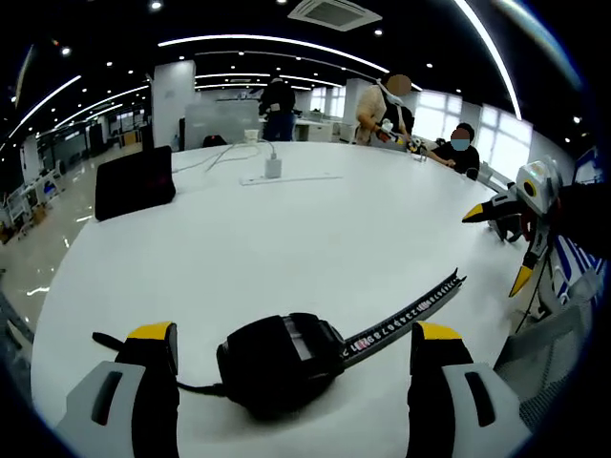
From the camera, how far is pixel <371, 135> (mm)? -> 1346 mm
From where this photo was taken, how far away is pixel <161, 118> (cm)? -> 321.3 cm
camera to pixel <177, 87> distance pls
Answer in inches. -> 117.1 in
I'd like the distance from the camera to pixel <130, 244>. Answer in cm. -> 26.0 cm
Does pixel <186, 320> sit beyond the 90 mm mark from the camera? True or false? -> true
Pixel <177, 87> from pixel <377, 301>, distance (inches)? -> 202.6 in
